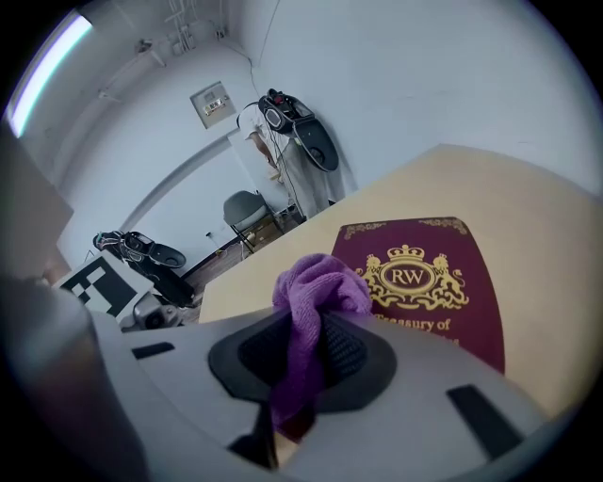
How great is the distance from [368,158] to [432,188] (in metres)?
0.844

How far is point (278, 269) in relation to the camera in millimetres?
253

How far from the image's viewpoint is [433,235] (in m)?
0.121

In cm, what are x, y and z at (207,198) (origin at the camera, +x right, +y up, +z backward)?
(-147.8, 58.5, -185.7)

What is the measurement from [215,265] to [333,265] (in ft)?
8.031

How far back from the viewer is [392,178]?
0.339m

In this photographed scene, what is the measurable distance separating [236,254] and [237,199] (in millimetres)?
1053

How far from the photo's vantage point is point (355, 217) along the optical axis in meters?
0.277

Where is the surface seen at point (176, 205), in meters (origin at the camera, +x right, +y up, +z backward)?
(-1.970, 0.477, -1.702)

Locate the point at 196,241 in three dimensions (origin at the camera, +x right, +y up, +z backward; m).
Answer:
(-1.829, -0.077, -2.034)

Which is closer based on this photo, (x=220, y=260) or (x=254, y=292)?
(x=254, y=292)

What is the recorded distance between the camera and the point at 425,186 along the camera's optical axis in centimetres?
25.8

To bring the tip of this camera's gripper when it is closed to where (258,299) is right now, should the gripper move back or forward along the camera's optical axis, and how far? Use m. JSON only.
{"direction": "forward", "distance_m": 0.108}

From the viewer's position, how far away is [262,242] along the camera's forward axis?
1949 millimetres

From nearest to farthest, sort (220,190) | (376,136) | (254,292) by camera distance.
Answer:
1. (254,292)
2. (376,136)
3. (220,190)

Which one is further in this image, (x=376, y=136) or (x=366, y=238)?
(x=376, y=136)

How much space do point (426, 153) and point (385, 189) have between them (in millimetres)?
327

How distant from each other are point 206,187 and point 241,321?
7.773ft

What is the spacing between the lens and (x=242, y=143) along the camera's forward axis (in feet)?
5.486

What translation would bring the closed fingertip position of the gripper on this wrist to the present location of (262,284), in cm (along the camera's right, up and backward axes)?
(-7.0, -3.2, -13.2)

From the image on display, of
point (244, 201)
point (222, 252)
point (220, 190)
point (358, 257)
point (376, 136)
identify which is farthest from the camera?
point (222, 252)

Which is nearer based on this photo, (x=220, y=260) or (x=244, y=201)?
(x=244, y=201)

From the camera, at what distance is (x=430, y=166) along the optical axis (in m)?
0.315

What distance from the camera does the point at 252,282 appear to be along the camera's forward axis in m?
0.252

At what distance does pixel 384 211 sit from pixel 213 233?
2.496 metres

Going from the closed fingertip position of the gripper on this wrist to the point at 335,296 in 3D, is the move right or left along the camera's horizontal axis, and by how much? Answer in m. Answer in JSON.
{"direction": "right", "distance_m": 0.028}

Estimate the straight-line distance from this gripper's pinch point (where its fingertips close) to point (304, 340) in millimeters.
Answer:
32
